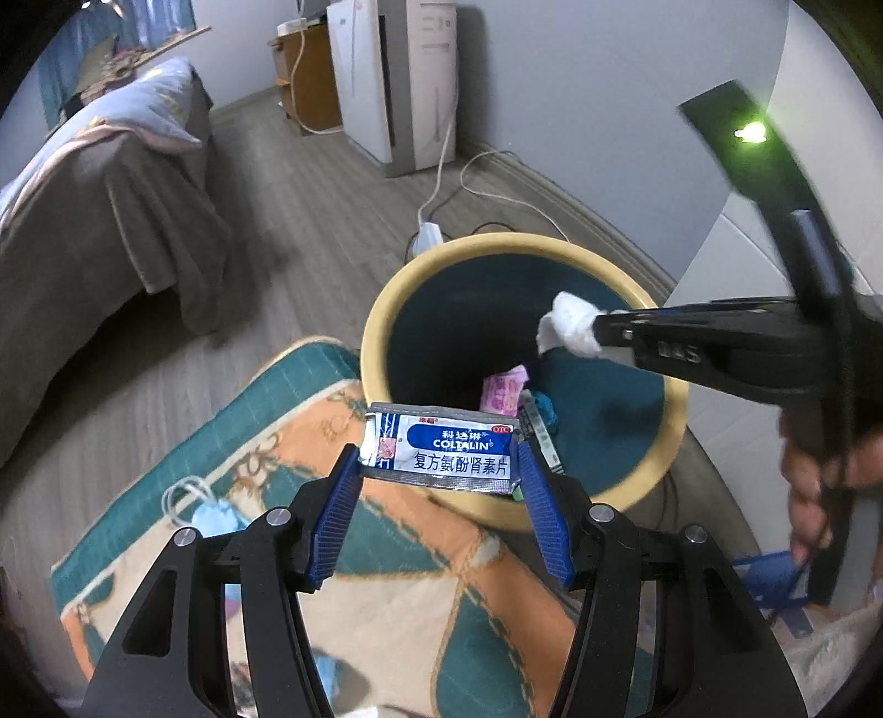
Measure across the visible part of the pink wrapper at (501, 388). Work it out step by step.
Actual span: about 4.5 cm
Endpoints: (483, 385), (520, 391)
Span in the image = sqrt((520 - 483)^2 + (391 - 385)^2) = 37 px
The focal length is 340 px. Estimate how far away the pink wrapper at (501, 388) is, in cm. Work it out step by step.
Depth = focal length * actual span / span in the image = 340 * 4.5 / 37 = 41.4 cm
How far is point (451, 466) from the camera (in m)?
0.11
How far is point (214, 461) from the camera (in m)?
0.21
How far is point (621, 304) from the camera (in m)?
0.28
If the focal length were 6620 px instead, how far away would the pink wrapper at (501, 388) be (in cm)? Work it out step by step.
Depth = focal length * actual span / span in the image = 6620 * 4.5 / 37 = 805.1 cm
